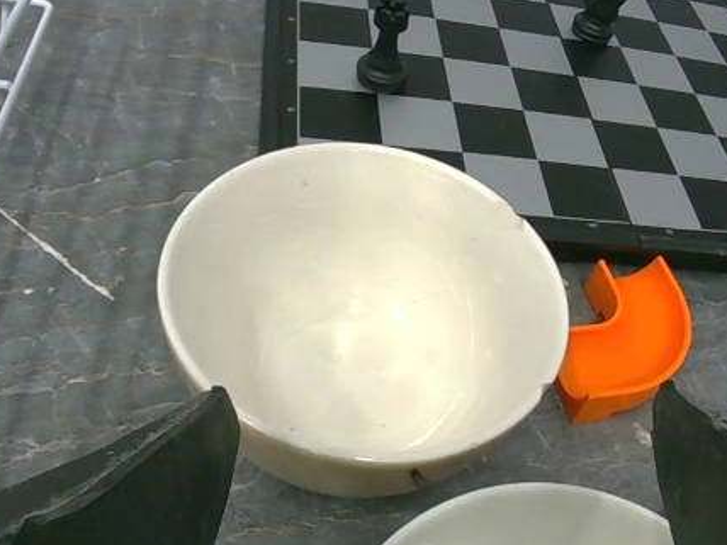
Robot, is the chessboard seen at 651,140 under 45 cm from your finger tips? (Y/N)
Y

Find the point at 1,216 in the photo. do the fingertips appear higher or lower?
lower

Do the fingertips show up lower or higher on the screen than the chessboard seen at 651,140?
lower

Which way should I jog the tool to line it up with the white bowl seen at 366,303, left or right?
left

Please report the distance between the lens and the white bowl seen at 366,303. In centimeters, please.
26.2 cm

